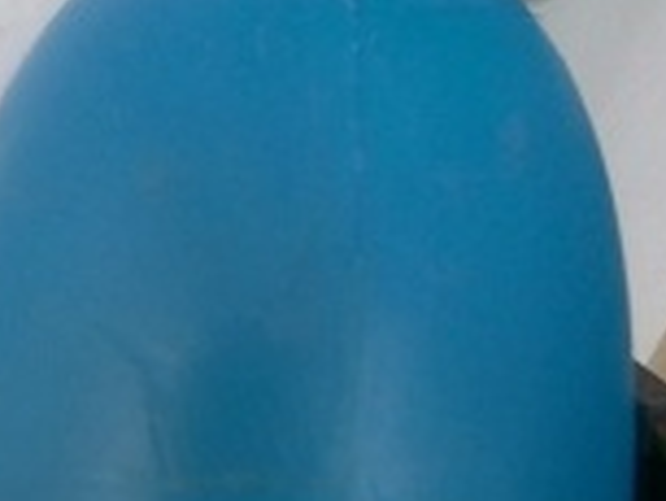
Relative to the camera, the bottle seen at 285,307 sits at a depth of 68 millimetres.
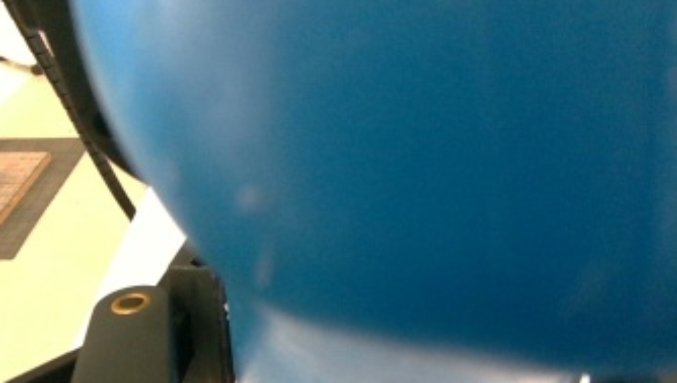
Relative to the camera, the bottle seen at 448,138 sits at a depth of 41 millimetres.
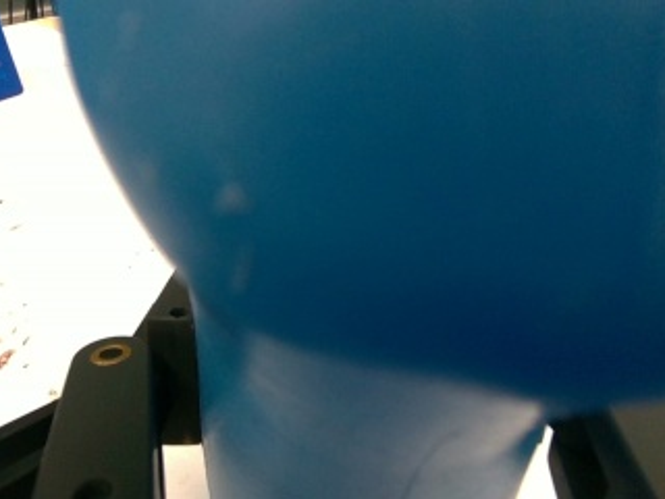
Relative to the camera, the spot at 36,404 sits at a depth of 158 millimetres.
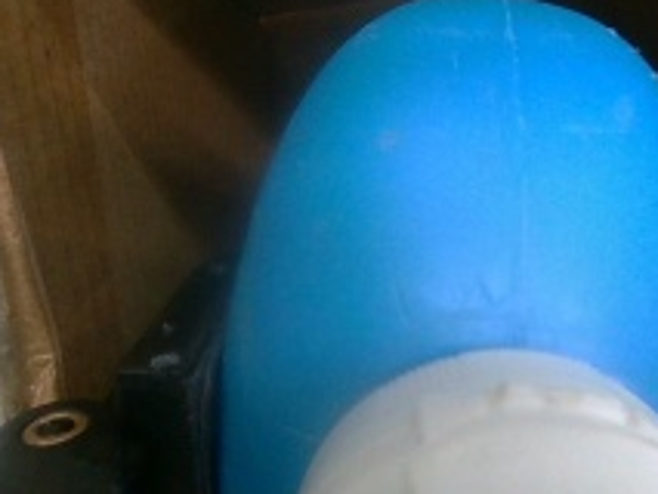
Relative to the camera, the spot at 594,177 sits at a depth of 68 millimetres.
